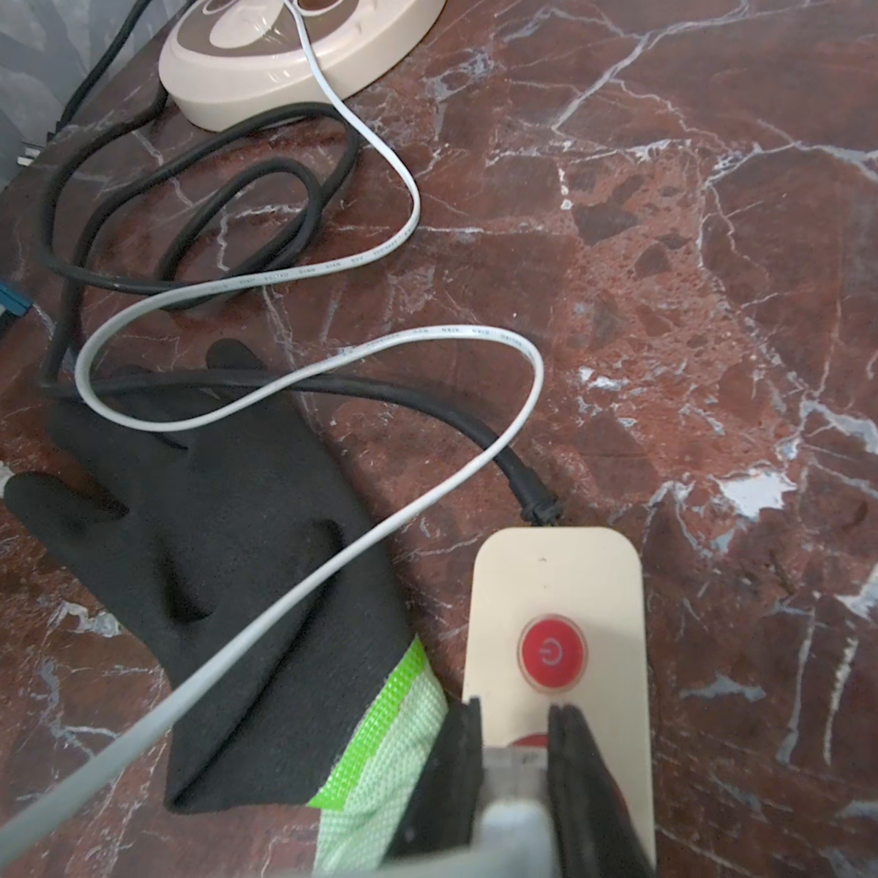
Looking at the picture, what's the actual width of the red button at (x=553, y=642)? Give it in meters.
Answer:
0.017m.
